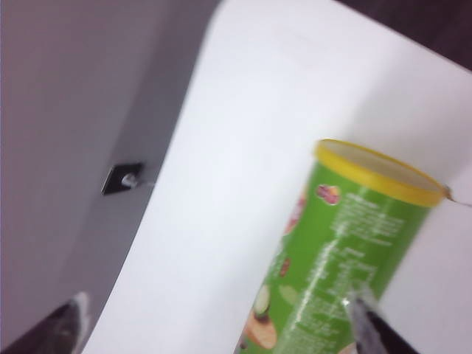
What's the horizontal offset of the can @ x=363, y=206 from the tool tip in this view?
[A] left by 66 millimetres
[B] right by 66 millimetres
=> [B] right by 66 millimetres
what's the in-plane offset to the yellow lid from the tool tip's line
[A] left by 69 millimetres, up by 0 millimetres
[B] right by 69 millimetres, up by 0 millimetres
=> [B] right by 69 millimetres, up by 0 millimetres
How much further along its pointing direction must the tool tip go to reach the level of the can?
[A] 47 millimetres
[B] 69 millimetres
=> [B] 69 millimetres
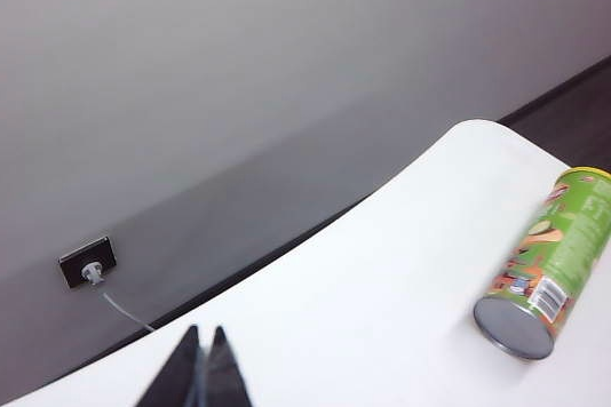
What's the horizontal offset of the can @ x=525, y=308 from the tool tip in this view?
[A] right by 230 millimetres
[B] left by 230 millimetres
=> [A] right by 230 millimetres
How much further along its pointing direction must the tool tip go to reach the level of the can?
[A] 246 millimetres
[B] 122 millimetres
=> [A] 246 millimetres
